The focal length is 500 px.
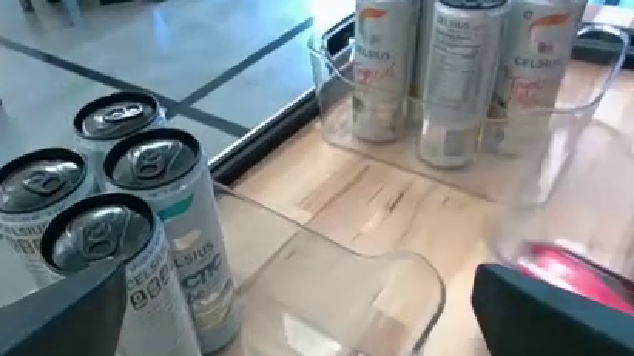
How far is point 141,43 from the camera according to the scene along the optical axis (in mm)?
2784

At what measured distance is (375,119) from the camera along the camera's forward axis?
0.515 m

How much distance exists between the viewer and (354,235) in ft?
1.462

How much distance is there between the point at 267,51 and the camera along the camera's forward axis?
102.66 inches

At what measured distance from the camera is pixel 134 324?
23.6cm

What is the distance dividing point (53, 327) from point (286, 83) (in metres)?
2.307

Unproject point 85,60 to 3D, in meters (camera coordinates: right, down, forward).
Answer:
(-1.283, -0.651, 2.655)

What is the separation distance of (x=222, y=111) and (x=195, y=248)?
1.942m

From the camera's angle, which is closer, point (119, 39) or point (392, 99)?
point (392, 99)

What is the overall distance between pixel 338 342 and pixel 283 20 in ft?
9.114

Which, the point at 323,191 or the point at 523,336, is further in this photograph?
the point at 323,191

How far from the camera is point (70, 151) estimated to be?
27.7cm

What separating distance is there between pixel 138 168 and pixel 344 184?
0.263 metres

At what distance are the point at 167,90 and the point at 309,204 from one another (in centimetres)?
205.0

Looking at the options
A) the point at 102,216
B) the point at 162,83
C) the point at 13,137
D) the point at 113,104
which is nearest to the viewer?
the point at 102,216

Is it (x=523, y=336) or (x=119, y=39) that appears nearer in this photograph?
(x=523, y=336)

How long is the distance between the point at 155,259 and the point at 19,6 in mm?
3961

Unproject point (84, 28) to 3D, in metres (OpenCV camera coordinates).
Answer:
(-1.461, -0.940, 3.008)

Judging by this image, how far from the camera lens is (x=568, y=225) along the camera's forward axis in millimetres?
449

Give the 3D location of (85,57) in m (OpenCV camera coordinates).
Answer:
(-1.291, -0.673, 2.673)

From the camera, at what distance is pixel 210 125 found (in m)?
2.086

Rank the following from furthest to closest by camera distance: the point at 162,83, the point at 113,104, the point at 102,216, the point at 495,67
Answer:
the point at 162,83, the point at 495,67, the point at 113,104, the point at 102,216

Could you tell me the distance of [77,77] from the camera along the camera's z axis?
8.183 feet
